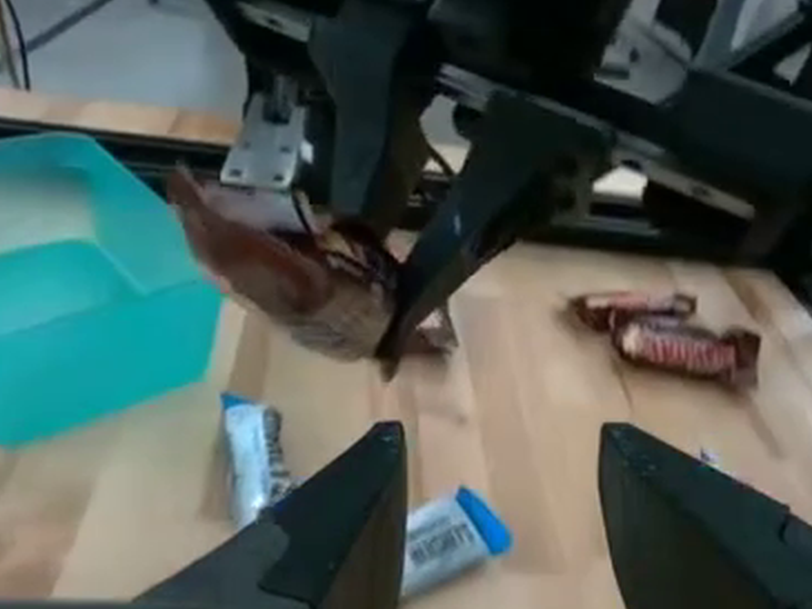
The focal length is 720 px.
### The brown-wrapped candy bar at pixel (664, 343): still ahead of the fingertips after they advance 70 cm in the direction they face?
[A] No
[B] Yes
[A]

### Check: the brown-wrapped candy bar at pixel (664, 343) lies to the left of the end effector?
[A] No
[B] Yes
[A]

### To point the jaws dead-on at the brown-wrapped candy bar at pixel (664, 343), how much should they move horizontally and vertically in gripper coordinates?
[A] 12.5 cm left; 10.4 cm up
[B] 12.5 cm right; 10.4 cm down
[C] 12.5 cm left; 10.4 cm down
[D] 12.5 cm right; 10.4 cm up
[B]

